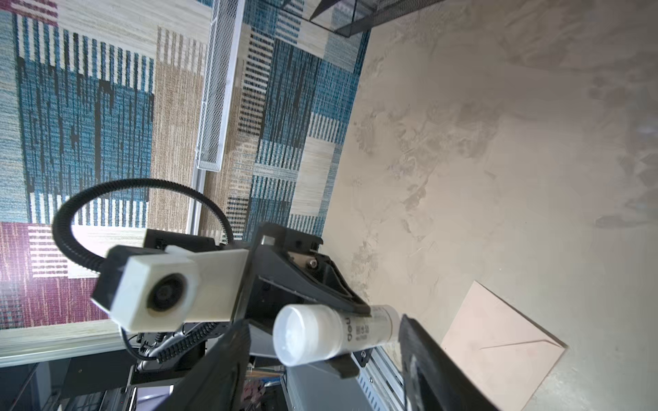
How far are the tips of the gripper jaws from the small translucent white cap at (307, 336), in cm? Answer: 1.9 cm
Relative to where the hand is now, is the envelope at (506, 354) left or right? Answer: right
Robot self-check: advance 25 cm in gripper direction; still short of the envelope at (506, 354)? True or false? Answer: false
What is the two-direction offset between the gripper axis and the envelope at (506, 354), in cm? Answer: right: 24.4 cm, down: 22.2 cm
